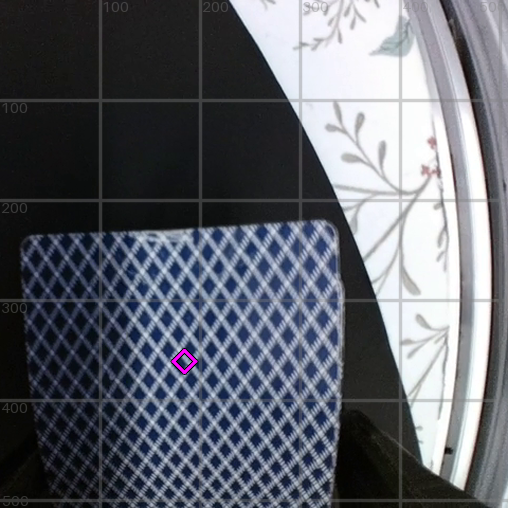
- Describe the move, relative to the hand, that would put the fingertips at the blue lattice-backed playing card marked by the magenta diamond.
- Left 4 millimeters / up 42 millimeters / back 15 millimeters
